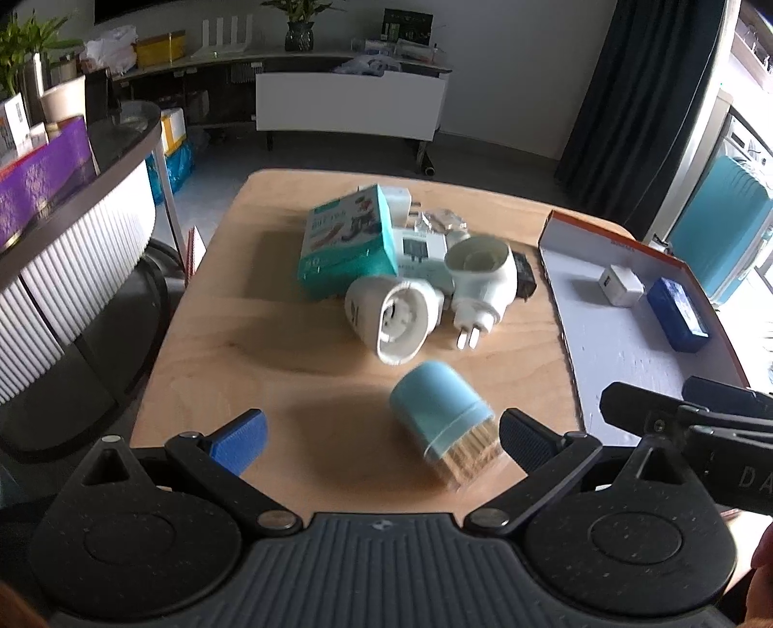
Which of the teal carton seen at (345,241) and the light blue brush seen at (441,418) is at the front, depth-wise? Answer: the light blue brush
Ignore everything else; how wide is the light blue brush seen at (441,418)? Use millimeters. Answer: ~40mm
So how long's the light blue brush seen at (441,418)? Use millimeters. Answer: ~63mm
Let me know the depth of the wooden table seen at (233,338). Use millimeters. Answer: ~226mm
